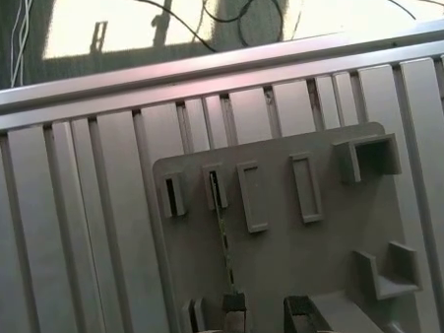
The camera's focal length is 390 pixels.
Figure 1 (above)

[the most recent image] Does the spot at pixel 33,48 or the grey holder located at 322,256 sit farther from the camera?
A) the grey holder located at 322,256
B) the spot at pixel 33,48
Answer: B
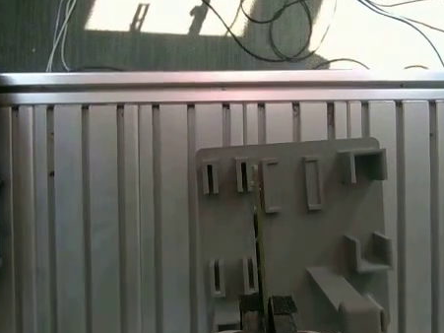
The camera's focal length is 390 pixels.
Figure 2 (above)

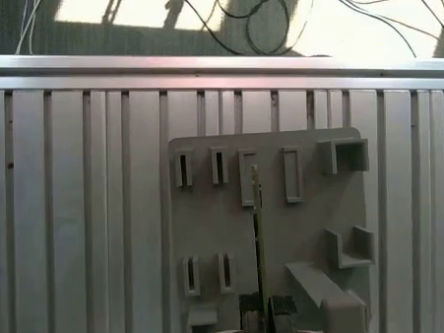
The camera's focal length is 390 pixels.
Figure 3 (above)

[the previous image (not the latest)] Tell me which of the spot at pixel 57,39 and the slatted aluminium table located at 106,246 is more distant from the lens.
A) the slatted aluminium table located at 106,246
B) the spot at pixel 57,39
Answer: B
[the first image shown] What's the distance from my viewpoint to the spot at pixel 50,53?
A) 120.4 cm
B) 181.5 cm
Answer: A
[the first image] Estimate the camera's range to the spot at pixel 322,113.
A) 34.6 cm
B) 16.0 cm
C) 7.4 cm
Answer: A
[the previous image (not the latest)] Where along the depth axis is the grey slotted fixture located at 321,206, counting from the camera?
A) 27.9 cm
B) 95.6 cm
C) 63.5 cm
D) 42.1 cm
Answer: D
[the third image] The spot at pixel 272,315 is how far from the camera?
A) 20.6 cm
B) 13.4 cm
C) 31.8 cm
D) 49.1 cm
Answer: B
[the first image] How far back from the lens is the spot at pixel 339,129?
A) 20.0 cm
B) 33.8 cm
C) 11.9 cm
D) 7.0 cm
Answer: B
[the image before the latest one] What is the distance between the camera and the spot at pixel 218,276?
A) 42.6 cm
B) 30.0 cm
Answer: A
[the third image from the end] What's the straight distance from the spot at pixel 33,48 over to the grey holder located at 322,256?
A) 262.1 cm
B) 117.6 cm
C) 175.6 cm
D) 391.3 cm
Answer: B
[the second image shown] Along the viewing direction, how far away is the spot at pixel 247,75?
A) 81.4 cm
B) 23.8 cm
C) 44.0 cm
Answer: C
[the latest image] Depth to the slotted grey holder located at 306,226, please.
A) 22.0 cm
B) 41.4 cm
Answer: B
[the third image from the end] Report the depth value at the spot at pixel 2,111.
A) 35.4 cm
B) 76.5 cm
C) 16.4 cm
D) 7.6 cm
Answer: A
